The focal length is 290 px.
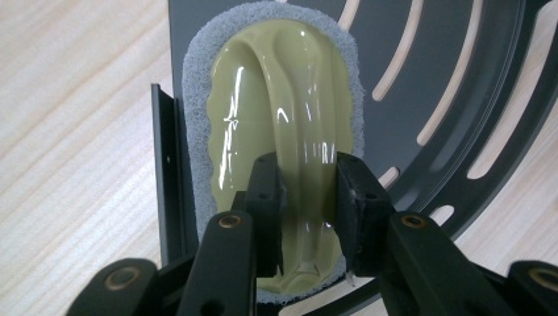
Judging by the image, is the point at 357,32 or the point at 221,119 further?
the point at 357,32

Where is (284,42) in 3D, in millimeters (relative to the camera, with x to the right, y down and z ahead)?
(2, -37, 92)

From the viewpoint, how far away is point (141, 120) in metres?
0.158

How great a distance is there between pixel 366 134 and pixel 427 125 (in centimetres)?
4.0

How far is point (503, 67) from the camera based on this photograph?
0.581ft

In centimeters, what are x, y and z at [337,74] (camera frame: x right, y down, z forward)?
(2.1, -3.0, 10.3)

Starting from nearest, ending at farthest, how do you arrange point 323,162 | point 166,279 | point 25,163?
point 166,279, point 323,162, point 25,163

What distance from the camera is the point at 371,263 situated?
0.263 ft

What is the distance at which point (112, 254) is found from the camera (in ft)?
0.522

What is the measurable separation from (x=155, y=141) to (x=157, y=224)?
61 millimetres

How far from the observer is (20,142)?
150 millimetres

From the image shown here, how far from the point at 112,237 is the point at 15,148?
69mm

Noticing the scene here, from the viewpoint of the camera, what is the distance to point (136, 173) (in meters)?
0.159

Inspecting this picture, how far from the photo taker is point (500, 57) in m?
0.177

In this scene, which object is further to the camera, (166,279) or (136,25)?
(136,25)

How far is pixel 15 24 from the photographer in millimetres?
147

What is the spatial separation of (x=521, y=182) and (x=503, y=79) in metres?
0.071
